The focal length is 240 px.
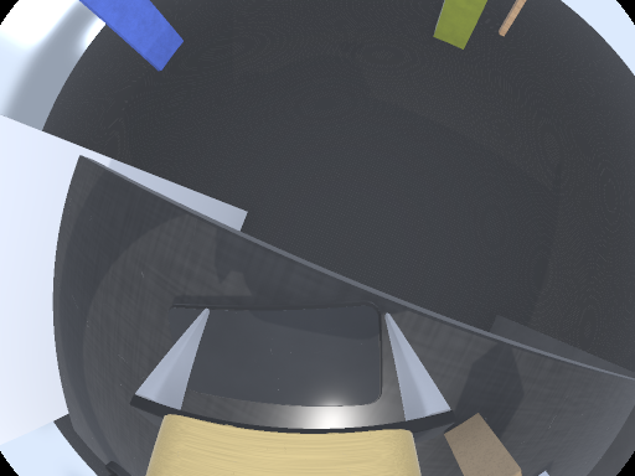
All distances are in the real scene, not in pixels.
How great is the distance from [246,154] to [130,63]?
1652 millimetres

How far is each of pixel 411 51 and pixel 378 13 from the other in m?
0.381

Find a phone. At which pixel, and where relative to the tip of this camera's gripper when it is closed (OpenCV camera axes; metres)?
(287, 352), offset (-0.006, 0.025, 0.001)

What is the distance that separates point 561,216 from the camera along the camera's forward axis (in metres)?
0.727

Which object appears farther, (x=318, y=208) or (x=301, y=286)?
(x=318, y=208)

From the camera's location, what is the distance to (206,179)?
947 mm

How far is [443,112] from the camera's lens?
83.2 cm

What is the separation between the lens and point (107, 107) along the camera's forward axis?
3.712ft

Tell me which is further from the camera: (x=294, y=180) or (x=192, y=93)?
(x=192, y=93)

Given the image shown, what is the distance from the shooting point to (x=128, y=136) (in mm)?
1052

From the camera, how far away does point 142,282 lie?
0.531 feet

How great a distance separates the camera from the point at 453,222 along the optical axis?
810 mm

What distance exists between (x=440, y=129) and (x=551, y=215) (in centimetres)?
69.5

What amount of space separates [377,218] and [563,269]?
3.363ft

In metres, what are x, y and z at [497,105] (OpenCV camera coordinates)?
(0.878, -0.643, 0.796)

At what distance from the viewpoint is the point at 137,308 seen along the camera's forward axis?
0.162 meters

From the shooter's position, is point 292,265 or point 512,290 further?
point 512,290

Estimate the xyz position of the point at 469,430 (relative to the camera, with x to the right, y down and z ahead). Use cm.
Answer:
(11.4, 14.5, 11.0)
